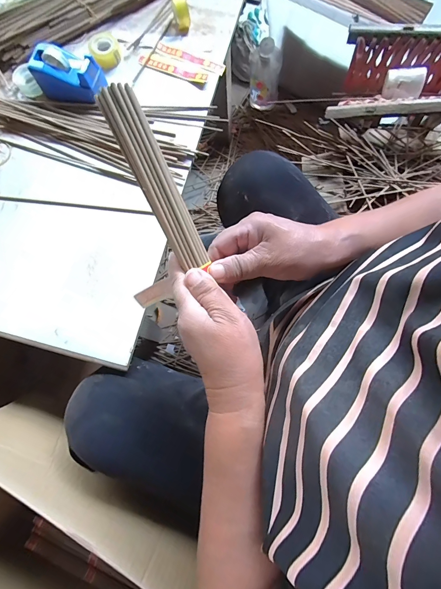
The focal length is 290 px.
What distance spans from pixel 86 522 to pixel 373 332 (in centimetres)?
42.2

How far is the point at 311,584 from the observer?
0.138 meters

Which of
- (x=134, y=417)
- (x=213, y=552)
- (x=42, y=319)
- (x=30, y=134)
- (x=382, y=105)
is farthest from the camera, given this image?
(x=382, y=105)

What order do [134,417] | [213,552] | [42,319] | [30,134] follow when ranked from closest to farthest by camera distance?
[213,552] < [134,417] < [42,319] < [30,134]

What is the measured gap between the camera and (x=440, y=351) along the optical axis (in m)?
0.145

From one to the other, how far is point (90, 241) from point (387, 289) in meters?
0.381

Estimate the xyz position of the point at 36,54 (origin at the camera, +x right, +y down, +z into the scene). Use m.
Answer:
(-0.279, -0.362, 0.421)

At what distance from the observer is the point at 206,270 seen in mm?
241

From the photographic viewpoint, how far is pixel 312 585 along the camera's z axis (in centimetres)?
13.7

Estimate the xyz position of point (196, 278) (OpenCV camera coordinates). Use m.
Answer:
(-0.020, -0.013, 0.231)

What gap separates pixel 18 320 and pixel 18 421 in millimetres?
182

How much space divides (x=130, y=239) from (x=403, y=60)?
0.670 m

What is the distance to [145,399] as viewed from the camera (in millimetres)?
371

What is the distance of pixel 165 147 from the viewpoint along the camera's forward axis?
43.3 centimetres

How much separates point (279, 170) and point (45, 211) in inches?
13.90

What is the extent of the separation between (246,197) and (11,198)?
0.355 meters

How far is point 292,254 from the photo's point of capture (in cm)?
23.1

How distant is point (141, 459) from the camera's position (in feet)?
1.130

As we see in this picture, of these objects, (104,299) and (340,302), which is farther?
(104,299)

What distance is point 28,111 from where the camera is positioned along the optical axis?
445 millimetres

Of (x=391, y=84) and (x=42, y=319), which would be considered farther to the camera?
(x=391, y=84)

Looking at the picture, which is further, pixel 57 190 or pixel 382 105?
pixel 382 105

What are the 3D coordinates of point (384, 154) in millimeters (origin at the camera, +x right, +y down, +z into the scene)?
(354, -302, 614)
